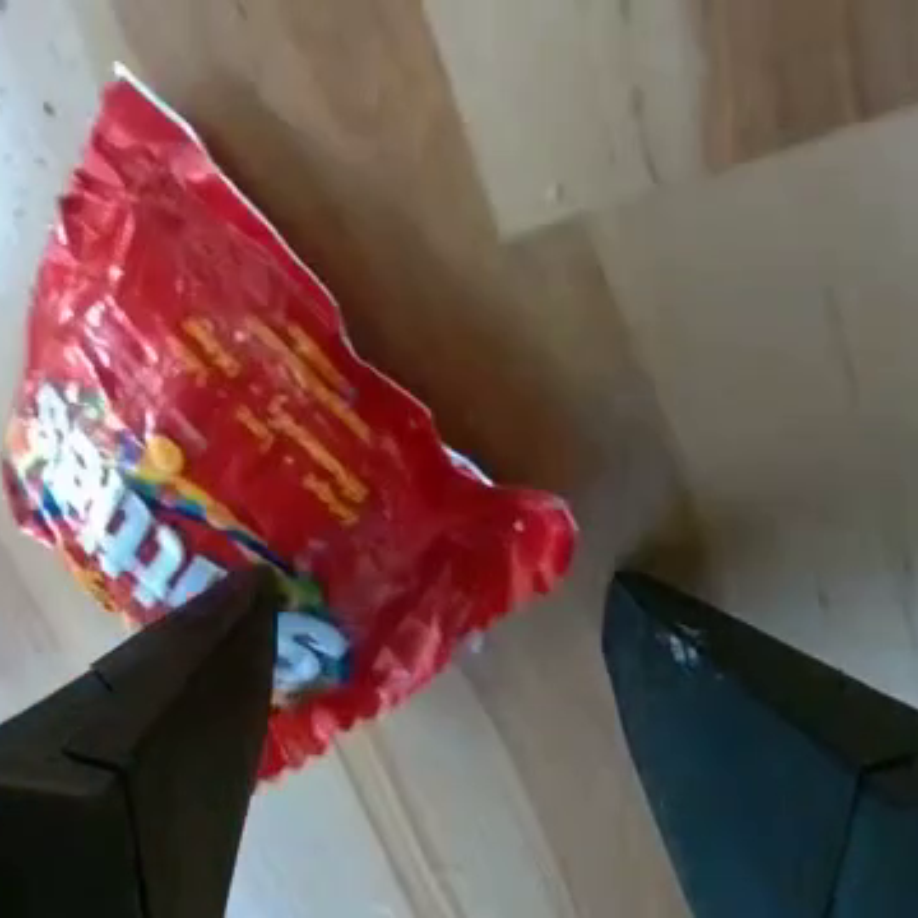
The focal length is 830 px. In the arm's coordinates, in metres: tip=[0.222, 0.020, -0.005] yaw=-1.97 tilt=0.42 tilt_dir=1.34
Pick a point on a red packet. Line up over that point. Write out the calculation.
Red packet: at (253, 539)
Spot straight below the gripper: (451, 610)
Error right in the image ≈ -0.022 m
Error up in the image ≈ 0.011 m
Image right, in the arm's axes = (cos(yaw), sin(yaw)) = (cos(-1.97), sin(-1.97)) = (-0.389, -0.921)
Image up, in the arm's axes = (-sin(yaw), cos(yaw)) = (0.921, -0.389)
Move = error right × image right + error up × image up = -0.022 × (-0.389, -0.921) + 0.011 × (0.921, -0.389) = (0.019, 0.016) m
New position = tip + move = (0.222, 0.020) + (0.019, 0.016) = (0.241, 0.036) m
Length of the move = √(0.019² + 0.016²) = 0.025 m
Lined up to begin with (within 0.02 m)? 0.025 ≥ 0.02, so no
